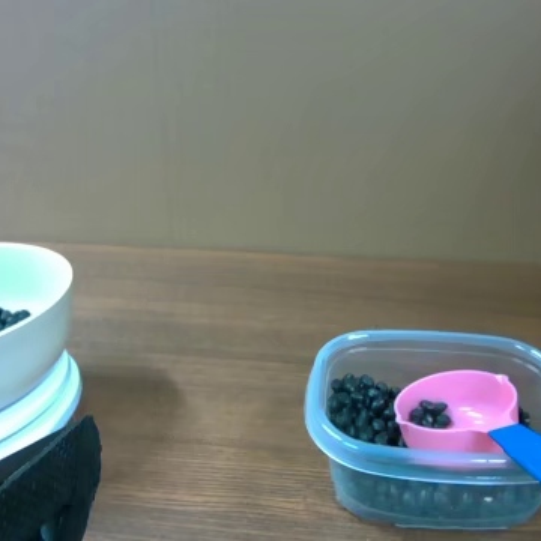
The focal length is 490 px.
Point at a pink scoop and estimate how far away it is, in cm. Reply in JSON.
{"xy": [478, 392], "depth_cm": 32.0}
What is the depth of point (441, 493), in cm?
25.6
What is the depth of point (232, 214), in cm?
62.2
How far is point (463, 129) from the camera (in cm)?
56.8
